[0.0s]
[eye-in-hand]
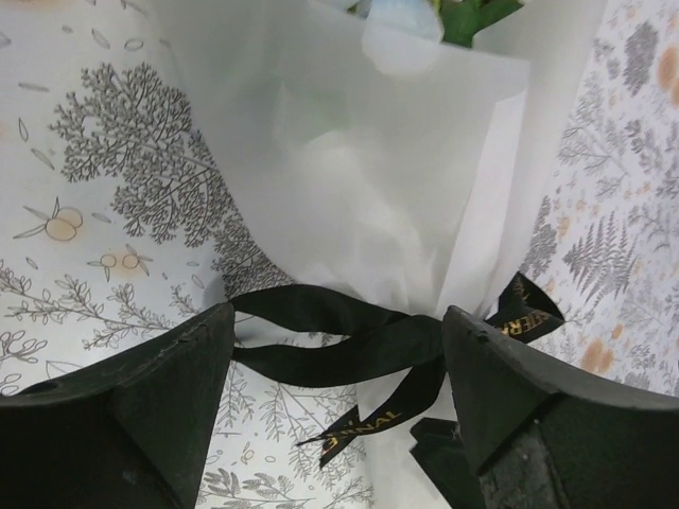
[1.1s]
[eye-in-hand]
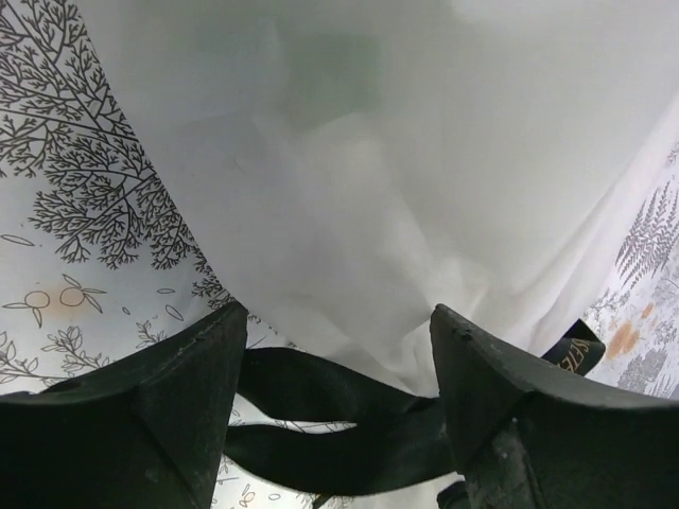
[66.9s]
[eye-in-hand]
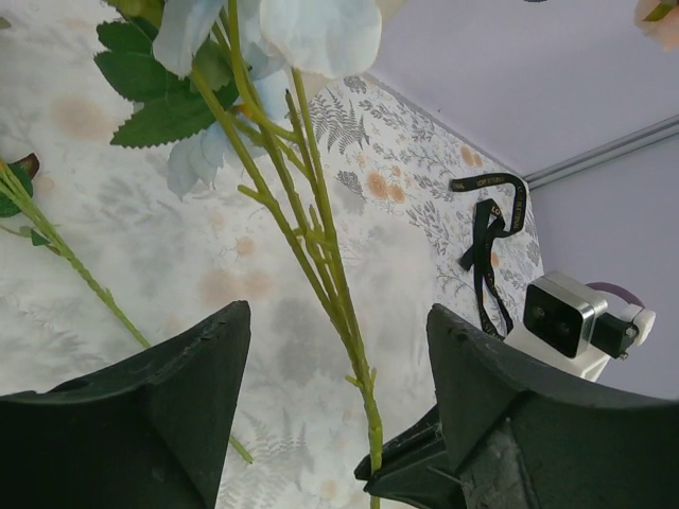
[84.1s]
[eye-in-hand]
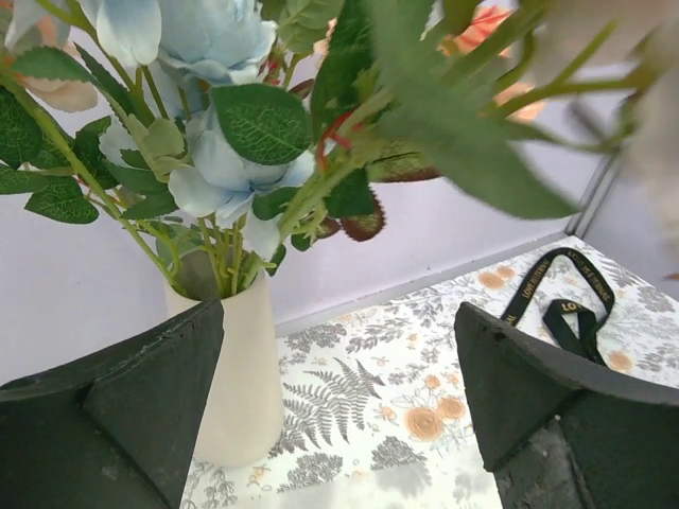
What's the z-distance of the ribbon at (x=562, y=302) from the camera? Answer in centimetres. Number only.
61.3
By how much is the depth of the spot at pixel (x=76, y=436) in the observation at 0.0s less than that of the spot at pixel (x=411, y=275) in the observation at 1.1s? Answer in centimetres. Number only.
15.2
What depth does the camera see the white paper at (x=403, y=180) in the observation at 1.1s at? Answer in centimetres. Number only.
19.6
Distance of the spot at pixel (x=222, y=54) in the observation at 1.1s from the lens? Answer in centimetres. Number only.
13.5
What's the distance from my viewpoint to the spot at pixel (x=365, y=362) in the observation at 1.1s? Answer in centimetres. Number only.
21.7
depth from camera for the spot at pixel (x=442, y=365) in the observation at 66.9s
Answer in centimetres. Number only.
12.4
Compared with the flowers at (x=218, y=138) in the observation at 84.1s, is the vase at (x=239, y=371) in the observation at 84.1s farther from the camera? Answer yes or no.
Yes.
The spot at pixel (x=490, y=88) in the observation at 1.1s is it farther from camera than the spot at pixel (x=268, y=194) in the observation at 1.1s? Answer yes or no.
Yes.
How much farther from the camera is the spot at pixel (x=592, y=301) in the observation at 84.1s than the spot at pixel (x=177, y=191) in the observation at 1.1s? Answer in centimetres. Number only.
50.1
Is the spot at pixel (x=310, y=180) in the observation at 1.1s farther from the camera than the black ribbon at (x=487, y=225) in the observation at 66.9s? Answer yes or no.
No.
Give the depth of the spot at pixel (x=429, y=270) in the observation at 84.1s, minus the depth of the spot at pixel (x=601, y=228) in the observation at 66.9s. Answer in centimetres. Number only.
-18.5
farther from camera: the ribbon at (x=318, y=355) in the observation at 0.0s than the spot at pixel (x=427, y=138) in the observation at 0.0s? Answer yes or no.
Yes.
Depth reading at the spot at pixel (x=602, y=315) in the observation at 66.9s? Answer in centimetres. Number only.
24.2
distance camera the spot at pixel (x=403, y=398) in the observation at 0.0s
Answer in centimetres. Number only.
23.1
